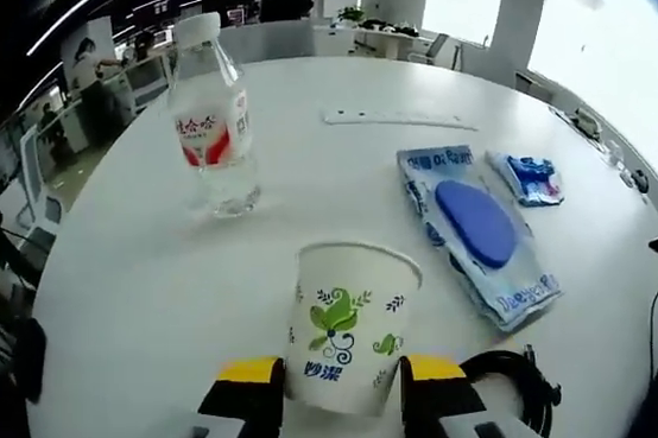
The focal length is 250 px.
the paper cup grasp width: 5.4 centimetres
